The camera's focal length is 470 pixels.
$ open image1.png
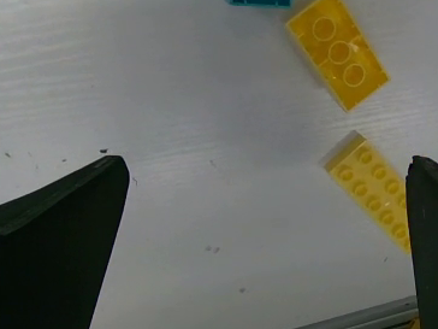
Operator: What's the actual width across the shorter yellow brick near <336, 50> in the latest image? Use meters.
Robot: Approx. 0.032m.
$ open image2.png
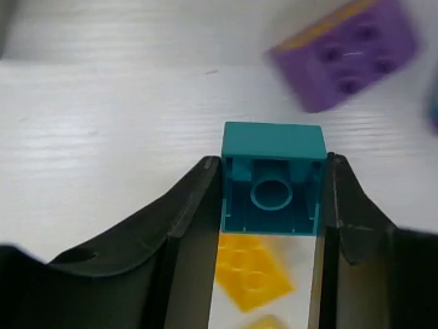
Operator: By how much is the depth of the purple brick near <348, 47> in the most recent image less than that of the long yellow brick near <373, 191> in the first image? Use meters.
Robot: 0.115m.
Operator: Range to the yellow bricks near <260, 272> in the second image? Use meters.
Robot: Approx. 0.228m.
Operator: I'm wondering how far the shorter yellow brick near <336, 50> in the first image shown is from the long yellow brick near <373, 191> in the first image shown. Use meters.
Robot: Approx. 0.102m.
